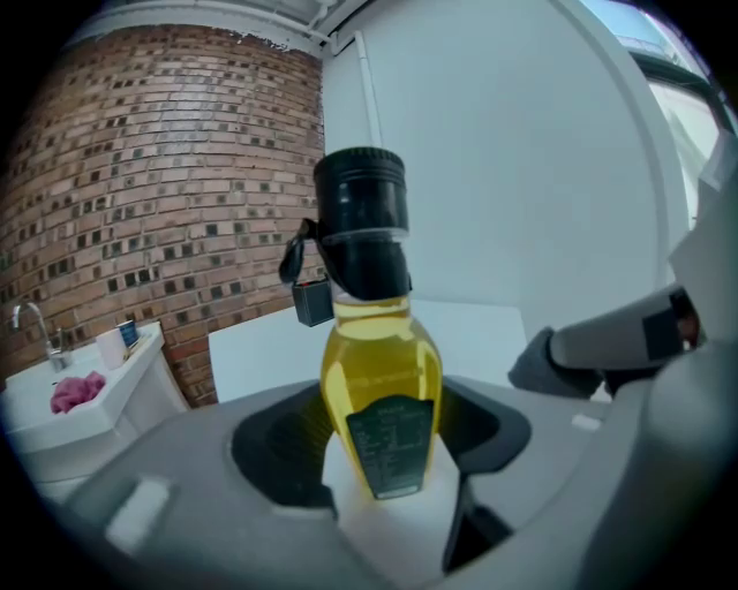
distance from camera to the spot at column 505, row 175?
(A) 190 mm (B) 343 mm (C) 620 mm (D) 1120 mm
B
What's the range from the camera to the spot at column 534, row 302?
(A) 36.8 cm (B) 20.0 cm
A
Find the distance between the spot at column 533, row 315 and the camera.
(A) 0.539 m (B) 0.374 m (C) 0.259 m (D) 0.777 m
B
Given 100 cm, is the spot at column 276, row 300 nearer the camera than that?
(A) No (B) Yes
B
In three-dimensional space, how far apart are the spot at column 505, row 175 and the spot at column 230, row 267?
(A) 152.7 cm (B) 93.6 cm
B
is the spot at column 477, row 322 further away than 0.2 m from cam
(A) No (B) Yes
B
